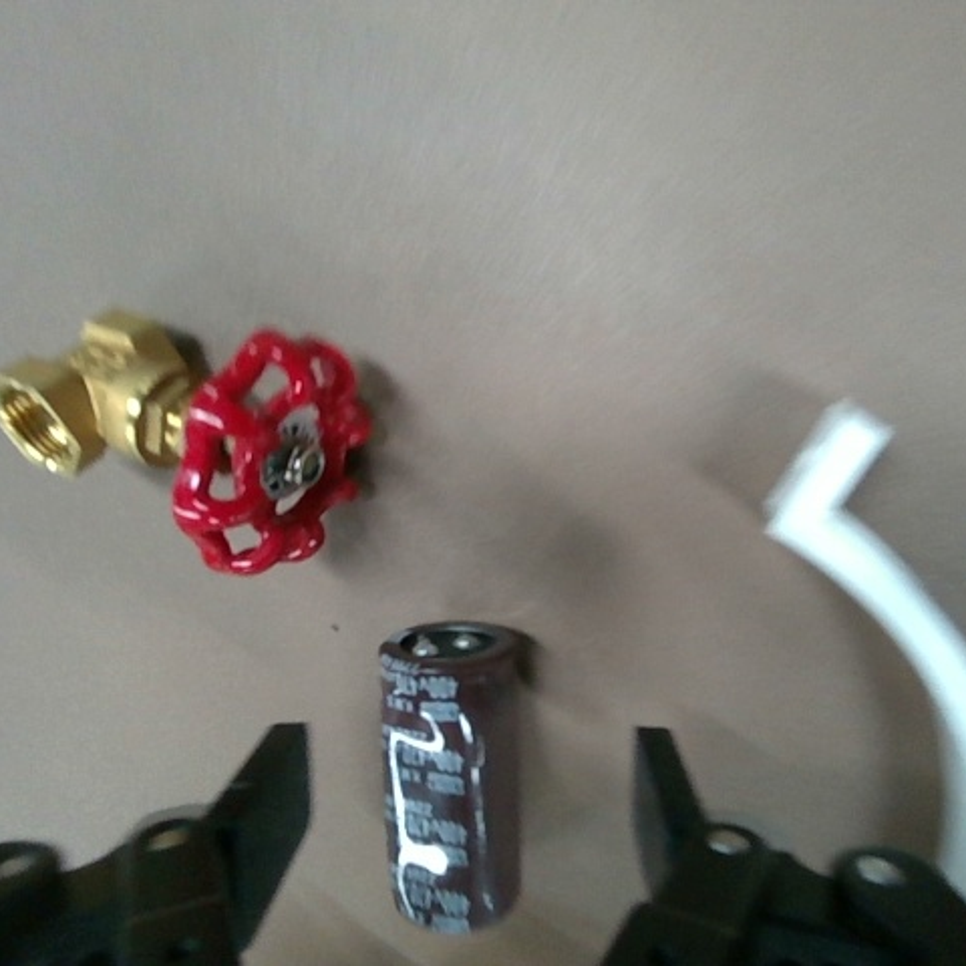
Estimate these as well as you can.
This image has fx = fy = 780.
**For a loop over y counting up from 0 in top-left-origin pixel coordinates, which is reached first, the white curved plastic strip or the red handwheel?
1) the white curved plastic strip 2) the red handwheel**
2

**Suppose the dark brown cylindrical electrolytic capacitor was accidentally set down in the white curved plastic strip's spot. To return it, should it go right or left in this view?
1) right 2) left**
2

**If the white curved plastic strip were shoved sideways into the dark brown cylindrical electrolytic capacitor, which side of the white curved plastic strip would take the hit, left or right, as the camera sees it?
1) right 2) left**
2

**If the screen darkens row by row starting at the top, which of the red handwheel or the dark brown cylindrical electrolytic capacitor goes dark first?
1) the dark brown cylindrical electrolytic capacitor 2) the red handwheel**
2

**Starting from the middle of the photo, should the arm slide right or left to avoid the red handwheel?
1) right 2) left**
1

